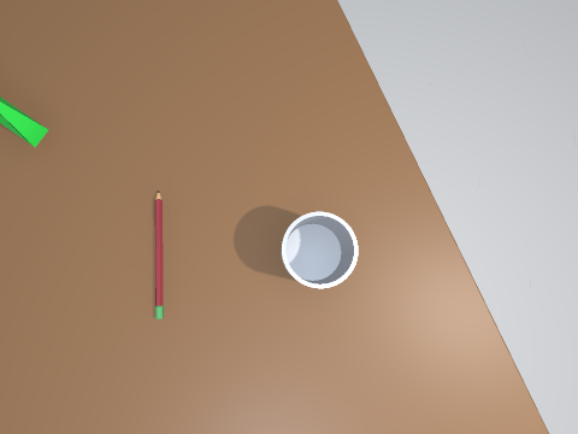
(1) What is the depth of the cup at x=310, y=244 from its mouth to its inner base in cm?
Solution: 7.1 centimetres
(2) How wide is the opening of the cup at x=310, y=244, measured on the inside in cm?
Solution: 6.2 centimetres
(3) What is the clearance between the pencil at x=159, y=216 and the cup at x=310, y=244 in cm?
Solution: 13.0 centimetres
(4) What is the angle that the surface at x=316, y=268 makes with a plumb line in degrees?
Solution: 90°
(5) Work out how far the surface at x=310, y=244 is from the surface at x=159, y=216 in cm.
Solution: 16.8 centimetres
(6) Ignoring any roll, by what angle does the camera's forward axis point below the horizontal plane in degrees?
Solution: 83°
